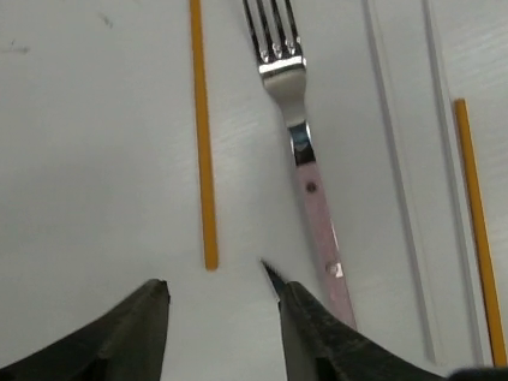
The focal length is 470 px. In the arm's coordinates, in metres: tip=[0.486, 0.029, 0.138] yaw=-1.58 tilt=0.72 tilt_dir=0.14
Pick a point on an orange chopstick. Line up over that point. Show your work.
Orange chopstick: at (202, 103)
Spot straight below the gripper: (260, 222)
Gap right in the image ≈ -0.031 m
Gap up in the image ≈ 0.065 m
Image right, in the arm's axes = (cos(yaw), sin(yaw)) = (cos(-1.58), sin(-1.58)) = (-0.009, -1.000)
Image up, in the arm's axes = (-sin(yaw), cos(yaw)) = (1.000, -0.009)
Move = gap right · image right + gap up · image up = -0.031 · (-0.009, -1.000) + 0.065 · (1.000, -0.009) = (0.065, 0.030) m
New position = tip + move = (0.486, 0.029) + (0.065, 0.030) = (0.551, 0.059) m
Distance to move = √(0.065² + 0.030²) = 0.072 m
Lined up before the move (within 0.02 m)? 0.072 ≥ 0.02, so no
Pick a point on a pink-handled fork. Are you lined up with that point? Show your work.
Pink-handled fork: at (302, 152)
Spot straight below the gripper: (260, 222)
Gap right in the image ≈ 0.023 m
Gap up in the image ≈ 0.039 m
Image right, in the arm's axes = (cos(yaw), sin(yaw)) = (cos(-1.58), sin(-1.58)) = (-0.009, -1.000)
Image up, in the arm's axes = (-sin(yaw), cos(yaw)) = (1.000, -0.009)
Move = gap right · image right + gap up · image up = 0.023 · (-0.009, -1.000) + 0.039 · (1.000, -0.009) = (0.039, -0.023) m
New position = tip + move = (0.486, 0.029) + (0.039, -0.023) = (0.525, 0.006) m
Distance to move = √(0.039² + (-0.023)²) = 0.045 m
Lined up (within 0.02 m)? 0.045 ≥ 0.02, so no
